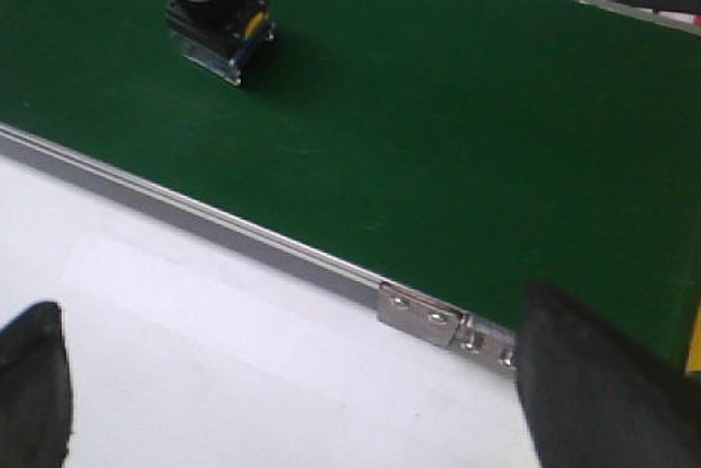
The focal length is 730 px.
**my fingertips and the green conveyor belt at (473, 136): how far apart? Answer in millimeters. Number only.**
204

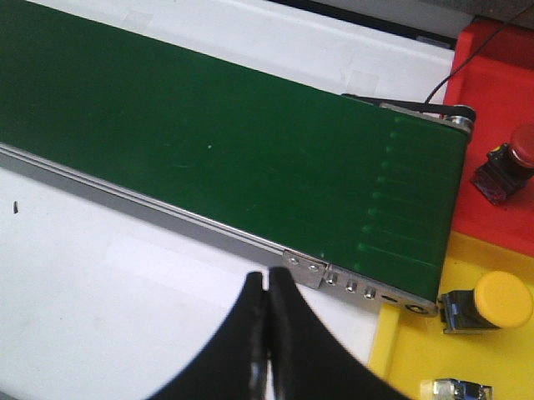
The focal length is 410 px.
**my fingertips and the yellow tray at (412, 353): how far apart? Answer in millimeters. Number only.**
260

